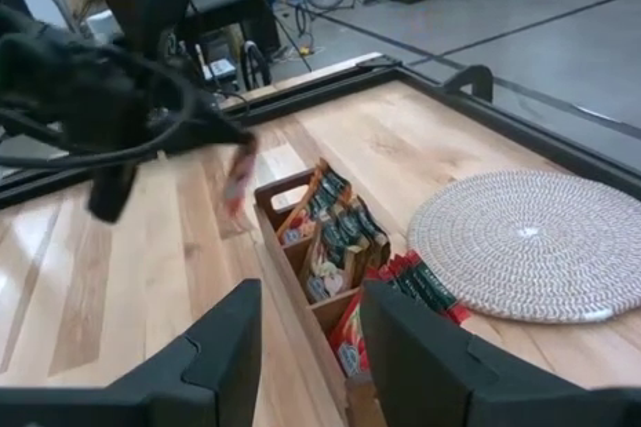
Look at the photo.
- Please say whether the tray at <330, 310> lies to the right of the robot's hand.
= yep
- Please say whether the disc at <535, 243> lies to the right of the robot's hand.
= yep
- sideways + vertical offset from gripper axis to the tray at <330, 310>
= right by 3.3 cm, down by 11.7 cm
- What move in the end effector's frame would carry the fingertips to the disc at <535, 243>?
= right by 21.1 cm, down by 9.3 cm, forward by 24.2 cm
